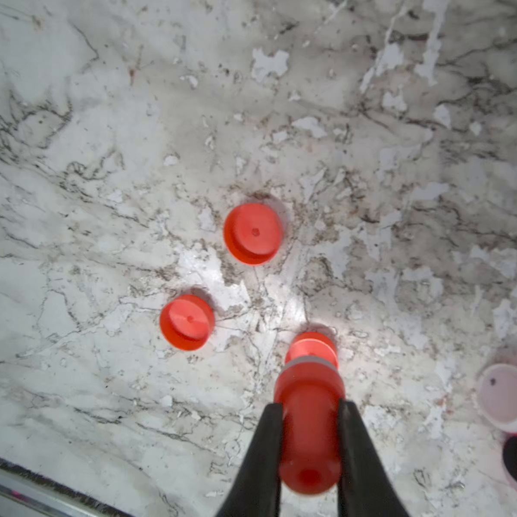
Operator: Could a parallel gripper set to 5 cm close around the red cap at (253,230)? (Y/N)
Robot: Y
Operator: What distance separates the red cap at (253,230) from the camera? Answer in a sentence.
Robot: Seen from the camera, the red cap at (253,230) lies at a depth of 5.3 in.
